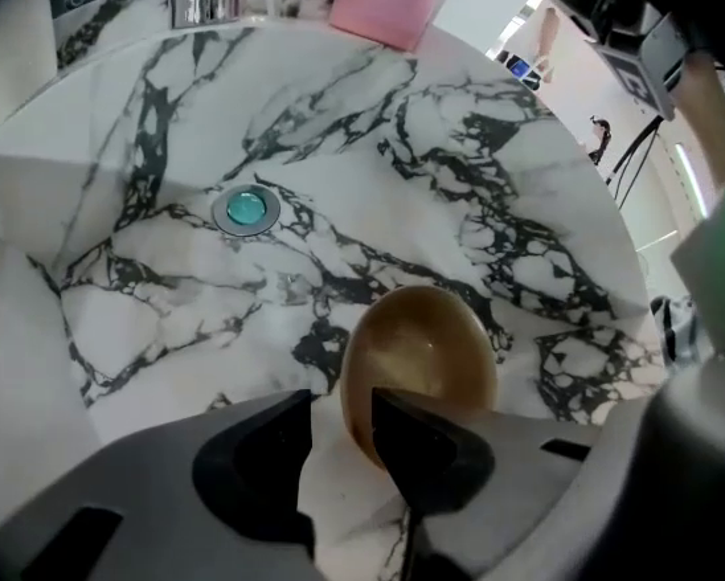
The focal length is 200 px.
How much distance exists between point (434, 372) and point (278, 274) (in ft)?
0.44

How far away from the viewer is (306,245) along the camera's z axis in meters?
0.16

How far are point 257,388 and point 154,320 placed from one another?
0.298 feet

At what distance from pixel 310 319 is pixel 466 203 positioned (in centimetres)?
20.3

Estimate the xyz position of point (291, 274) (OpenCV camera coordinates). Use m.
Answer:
(-0.055, -0.013, 0.149)

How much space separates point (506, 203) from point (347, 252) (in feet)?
0.55

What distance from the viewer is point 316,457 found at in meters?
0.11

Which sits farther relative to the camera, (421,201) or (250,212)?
(421,201)

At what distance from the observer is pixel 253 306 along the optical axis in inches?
5.15

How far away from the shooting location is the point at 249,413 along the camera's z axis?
0.06 m

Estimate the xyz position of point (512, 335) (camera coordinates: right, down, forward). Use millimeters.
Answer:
(186, 54, 217)

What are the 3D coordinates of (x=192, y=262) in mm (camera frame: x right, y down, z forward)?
(-129, -22, 121)

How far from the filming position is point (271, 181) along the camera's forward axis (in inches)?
6.69

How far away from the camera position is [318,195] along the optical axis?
18.5cm

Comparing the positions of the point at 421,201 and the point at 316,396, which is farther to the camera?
the point at 421,201

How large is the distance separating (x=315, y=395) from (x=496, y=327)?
0.22 m

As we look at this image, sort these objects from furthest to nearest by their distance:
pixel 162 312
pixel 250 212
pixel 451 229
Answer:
pixel 451 229 → pixel 250 212 → pixel 162 312

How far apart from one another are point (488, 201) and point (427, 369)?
0.18 metres

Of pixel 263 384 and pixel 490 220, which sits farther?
pixel 490 220

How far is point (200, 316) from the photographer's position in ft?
0.37

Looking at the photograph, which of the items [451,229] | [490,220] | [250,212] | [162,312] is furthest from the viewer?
[451,229]

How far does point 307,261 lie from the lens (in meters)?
0.16

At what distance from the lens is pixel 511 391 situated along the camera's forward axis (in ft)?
0.65
